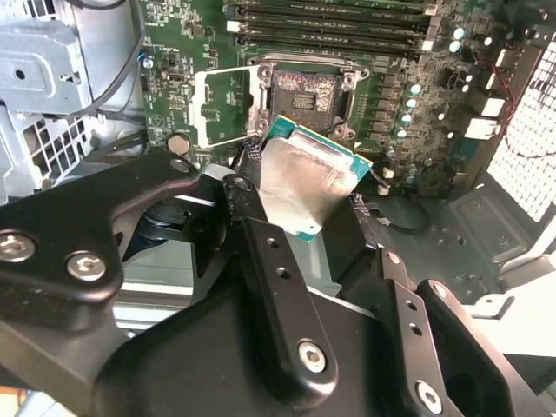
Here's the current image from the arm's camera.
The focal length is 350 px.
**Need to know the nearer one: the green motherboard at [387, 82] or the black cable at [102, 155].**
green motherboard

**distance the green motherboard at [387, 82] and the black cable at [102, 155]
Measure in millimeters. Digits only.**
279

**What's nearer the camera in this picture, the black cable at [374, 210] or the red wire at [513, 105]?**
red wire

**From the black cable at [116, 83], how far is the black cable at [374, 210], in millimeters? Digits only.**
251

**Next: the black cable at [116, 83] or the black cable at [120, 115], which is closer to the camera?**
black cable at [116, 83]

